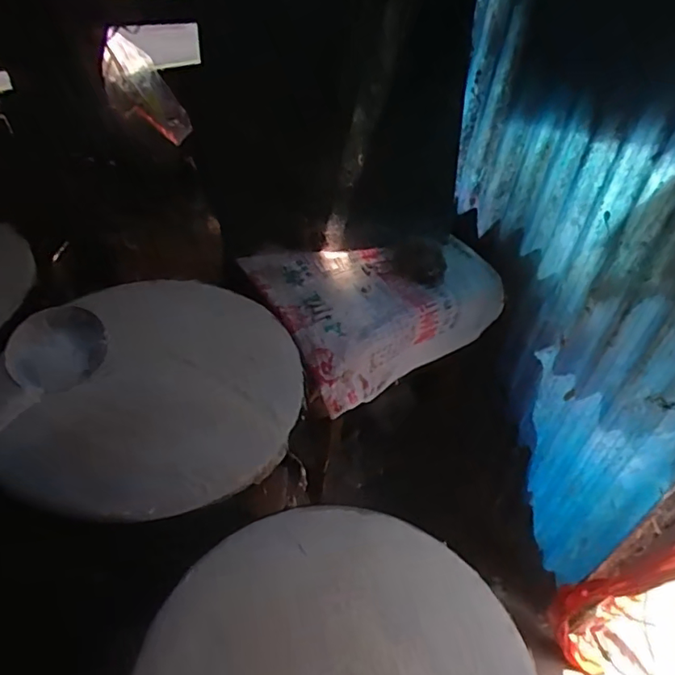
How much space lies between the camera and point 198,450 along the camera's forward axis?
616 mm

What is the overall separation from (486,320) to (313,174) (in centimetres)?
59.4

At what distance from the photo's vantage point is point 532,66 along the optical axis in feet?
3.073

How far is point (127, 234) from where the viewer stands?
105.9 centimetres

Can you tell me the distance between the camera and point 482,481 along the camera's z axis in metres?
1.330

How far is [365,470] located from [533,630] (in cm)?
55.2

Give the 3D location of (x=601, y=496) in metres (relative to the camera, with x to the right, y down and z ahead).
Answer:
(0.518, 0.312, 1.051)

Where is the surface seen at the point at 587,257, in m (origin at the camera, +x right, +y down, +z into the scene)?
(0.433, -0.139, 0.930)

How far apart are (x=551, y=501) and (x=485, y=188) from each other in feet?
2.286

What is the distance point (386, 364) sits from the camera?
998mm

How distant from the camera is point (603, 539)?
3.585 feet

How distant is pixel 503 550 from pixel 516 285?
655mm

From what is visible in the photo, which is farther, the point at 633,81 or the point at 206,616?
the point at 633,81

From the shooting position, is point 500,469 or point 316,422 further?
point 500,469

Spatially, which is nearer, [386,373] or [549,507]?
[386,373]

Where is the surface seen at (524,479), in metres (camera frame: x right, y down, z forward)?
(0.435, 0.330, 1.249)

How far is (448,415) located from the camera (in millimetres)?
1328

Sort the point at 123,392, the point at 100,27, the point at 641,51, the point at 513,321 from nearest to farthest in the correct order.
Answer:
the point at 123,392 < the point at 641,51 < the point at 100,27 < the point at 513,321

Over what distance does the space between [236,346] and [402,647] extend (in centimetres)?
40.3

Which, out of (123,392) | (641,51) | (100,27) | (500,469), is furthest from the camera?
(500,469)

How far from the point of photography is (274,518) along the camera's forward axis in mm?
602

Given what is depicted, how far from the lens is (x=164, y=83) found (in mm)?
1062

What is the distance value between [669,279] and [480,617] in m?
0.561
